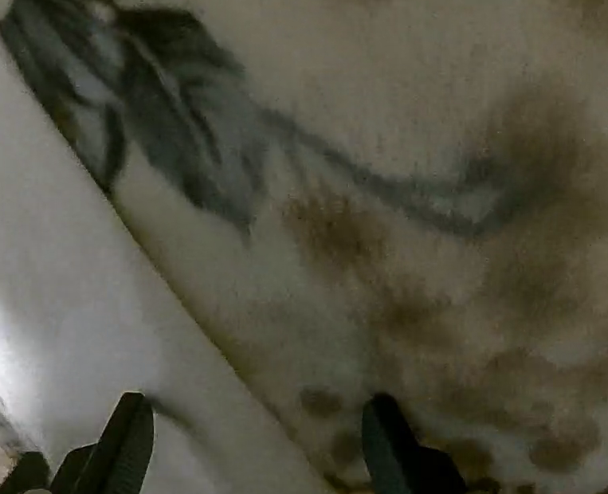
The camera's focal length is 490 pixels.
Please estimate how far the surface at (531, 94) lies from the surface at (61, 269). In centimetres, please. Just the number. Answer: 13.0
What's the spatial distance between the surface at (197, 227) and the surface at (265, 17) in centimetres? Just the number. Answer: 4.9
In this picture, how far from the camera is the surface at (197, 227) in centimetres? Just the number. Answer: 10.8
What's the distance from my viewpoint to the surface at (452, 81) in centimetres? Just the number. Answer: 6.9
What's nearer the camera in this picture, the surface at (280, 120) or the surface at (61, 269)? Answer: surface at (280, 120)
How much extra depth does the surface at (10, 86) have over the surface at (265, 17) in centimetres? Just the number. Answer: 4.3
What's the camera's distance to the surface at (531, 94) in centimetres? Just the number. Answer: 6.4
